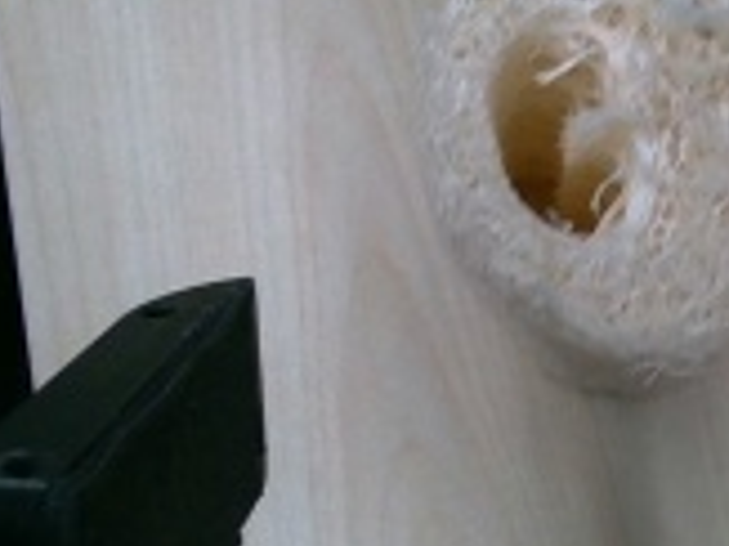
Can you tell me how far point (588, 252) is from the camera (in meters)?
0.107

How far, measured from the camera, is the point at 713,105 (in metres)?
0.100

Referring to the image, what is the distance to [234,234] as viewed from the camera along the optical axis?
0.202 metres

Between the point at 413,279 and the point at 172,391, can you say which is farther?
the point at 413,279

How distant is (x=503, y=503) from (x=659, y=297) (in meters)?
0.088

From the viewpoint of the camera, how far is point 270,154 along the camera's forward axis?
0.202 metres

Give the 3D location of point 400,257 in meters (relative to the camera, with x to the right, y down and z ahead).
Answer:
(0.008, -0.003, 0.194)

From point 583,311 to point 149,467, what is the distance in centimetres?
5.2

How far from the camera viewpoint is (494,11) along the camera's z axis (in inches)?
4.10

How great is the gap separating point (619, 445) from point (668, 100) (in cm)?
9.5

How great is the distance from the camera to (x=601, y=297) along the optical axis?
0.350 ft

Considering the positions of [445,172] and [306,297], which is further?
[306,297]

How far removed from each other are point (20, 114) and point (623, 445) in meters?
0.140

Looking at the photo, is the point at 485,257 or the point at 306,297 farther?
the point at 306,297

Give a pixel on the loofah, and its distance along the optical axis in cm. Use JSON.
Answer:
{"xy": [690, 100], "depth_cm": 10.1}

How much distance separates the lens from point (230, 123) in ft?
0.674

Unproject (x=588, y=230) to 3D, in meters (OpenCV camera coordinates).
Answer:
(0.026, -0.005, 0.112)

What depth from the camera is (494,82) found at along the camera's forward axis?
0.106 metres
